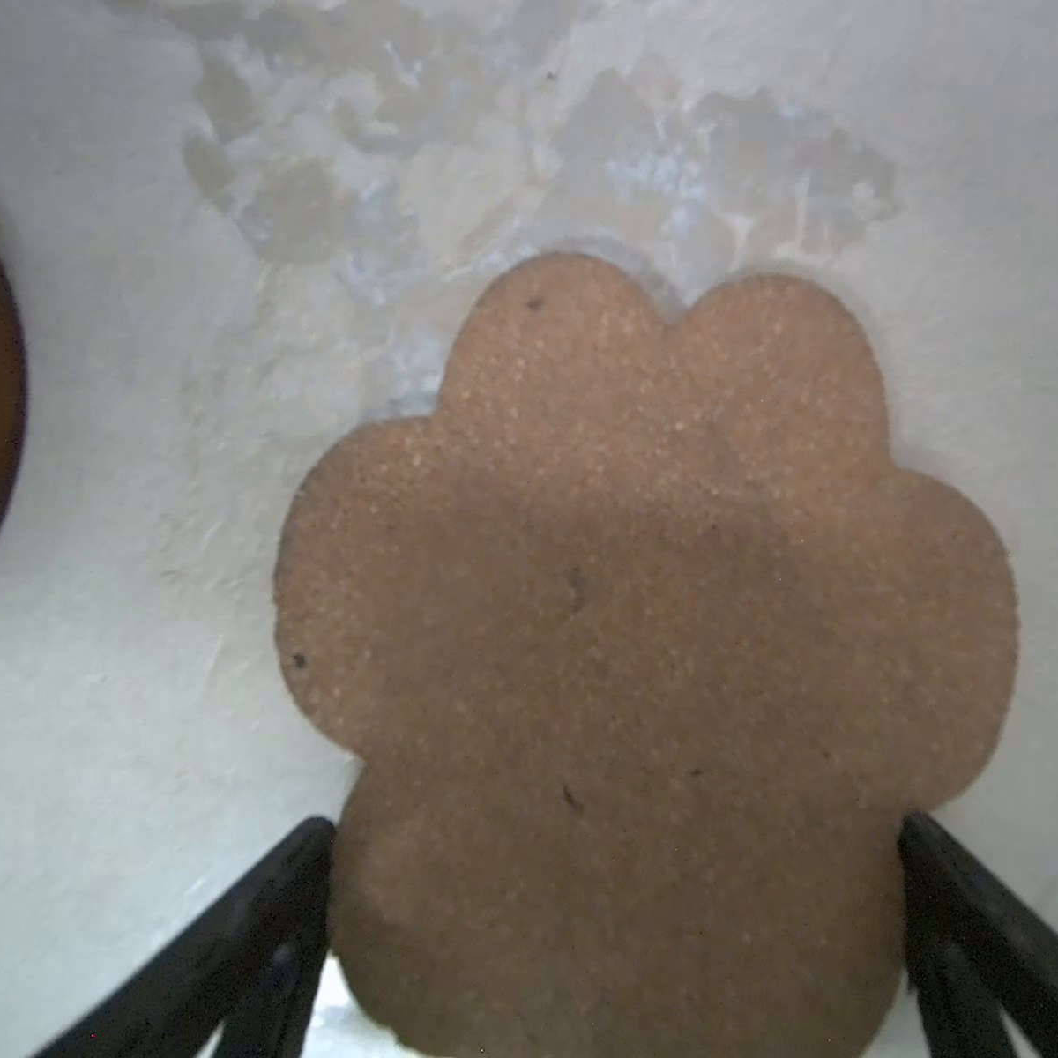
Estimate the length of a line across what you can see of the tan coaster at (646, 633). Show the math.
Physical size ≈ 11.5 cm
Opposite edges: (282, 656), (1016, 656)
Size in the image = 1016 - 282 = 734 px
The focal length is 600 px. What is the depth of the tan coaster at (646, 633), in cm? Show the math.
Distance = focal length · physical size / size in the image = 600 · 11.5 / 734 = 9.4 cm
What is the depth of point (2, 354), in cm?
10.2
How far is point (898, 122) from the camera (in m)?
0.105
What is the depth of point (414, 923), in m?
0.089
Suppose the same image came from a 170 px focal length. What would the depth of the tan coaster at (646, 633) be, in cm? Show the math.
Distance = focal length · physical size / size in the image = 170 · 11.5 / 734 = 2.7 cm
